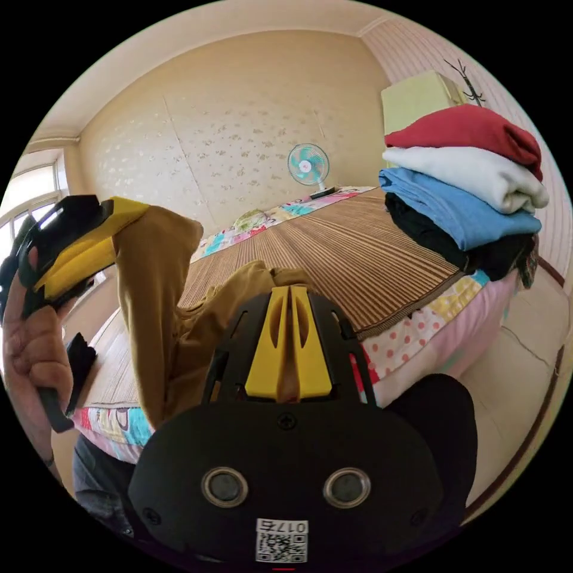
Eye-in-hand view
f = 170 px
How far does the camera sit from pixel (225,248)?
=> about 855 millimeters
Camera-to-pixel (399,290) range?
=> about 210 millimeters
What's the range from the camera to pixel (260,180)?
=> about 1327 millimeters
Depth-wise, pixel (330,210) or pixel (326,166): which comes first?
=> pixel (330,210)
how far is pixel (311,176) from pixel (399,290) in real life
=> about 1384 millimeters
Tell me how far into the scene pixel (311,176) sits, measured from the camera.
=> about 1203 millimeters
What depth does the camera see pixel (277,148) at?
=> about 1197 millimeters
